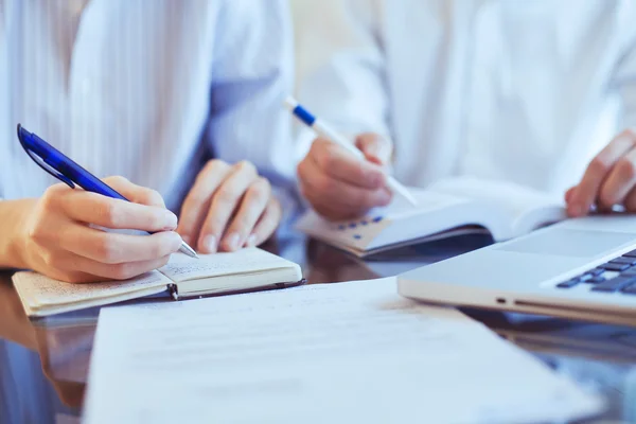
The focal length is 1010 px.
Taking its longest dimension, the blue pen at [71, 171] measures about 12.2 centimeters.
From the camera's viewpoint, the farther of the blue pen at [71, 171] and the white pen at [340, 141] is the white pen.
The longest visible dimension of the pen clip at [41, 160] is 4.6 centimeters.
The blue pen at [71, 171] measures 1.2 centimeters across.
